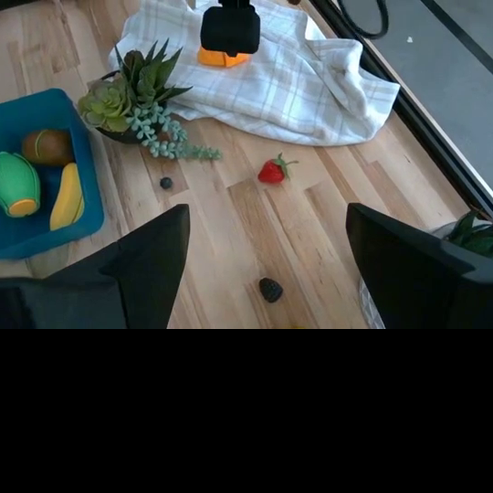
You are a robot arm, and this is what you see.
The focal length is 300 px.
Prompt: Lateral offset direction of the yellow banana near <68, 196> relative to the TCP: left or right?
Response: left

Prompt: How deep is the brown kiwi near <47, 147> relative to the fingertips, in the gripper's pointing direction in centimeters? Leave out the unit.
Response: 25

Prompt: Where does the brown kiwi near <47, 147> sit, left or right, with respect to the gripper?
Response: left

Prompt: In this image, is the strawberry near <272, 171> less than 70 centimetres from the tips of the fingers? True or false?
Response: True.

